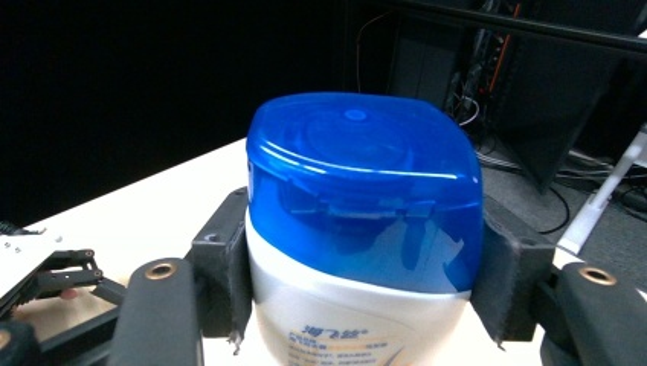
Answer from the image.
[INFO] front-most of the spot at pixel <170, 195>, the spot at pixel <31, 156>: the spot at pixel <170, 195>
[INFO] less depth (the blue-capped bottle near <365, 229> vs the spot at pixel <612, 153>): the blue-capped bottle near <365, 229>
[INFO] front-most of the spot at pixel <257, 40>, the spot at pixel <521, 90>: the spot at pixel <257, 40>
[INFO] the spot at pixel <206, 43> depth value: 93.4 cm
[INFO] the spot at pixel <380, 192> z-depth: 6.1 cm
